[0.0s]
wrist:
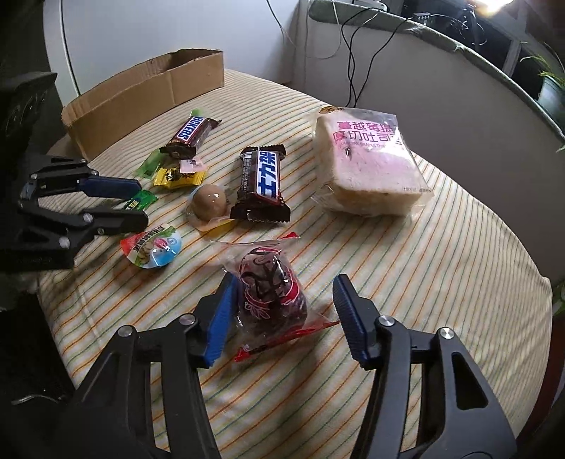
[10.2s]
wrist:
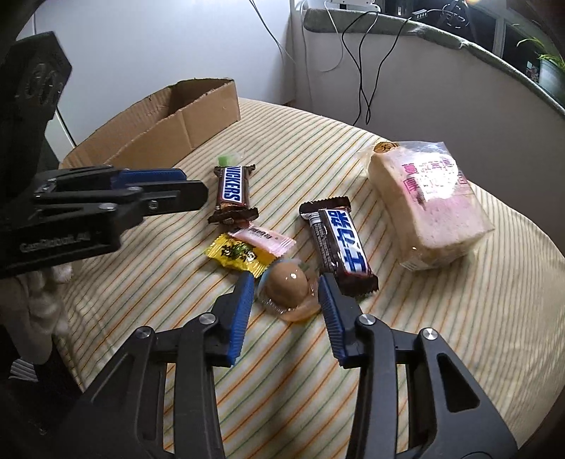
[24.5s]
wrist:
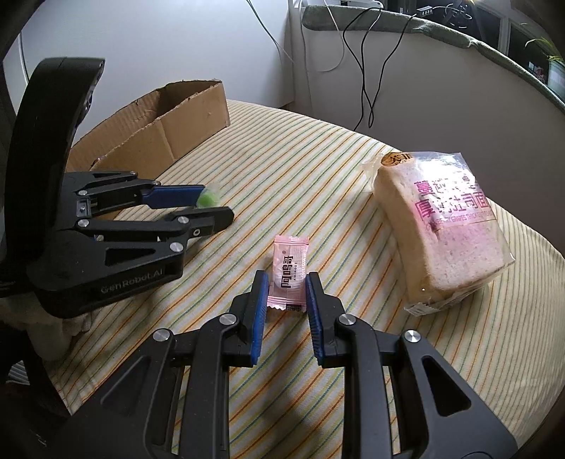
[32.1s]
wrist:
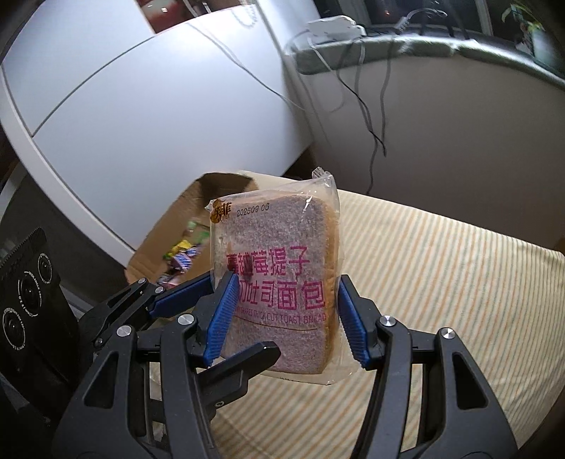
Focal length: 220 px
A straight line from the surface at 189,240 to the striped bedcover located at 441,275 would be 41 centimetres long.
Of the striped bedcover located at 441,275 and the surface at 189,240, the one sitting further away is the surface at 189,240.
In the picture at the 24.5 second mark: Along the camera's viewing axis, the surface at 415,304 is 10 centimetres out.
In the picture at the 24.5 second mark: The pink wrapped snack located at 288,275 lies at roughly 12 centimetres from the camera.
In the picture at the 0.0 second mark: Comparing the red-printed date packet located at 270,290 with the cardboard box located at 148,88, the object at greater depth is the cardboard box.
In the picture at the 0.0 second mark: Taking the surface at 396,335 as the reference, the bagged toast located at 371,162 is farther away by 9 centimetres.
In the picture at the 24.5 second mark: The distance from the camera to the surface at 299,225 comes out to 16 centimetres.
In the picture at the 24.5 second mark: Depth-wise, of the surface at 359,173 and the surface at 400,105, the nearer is the surface at 359,173.
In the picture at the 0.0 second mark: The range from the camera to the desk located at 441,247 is 15 centimetres.
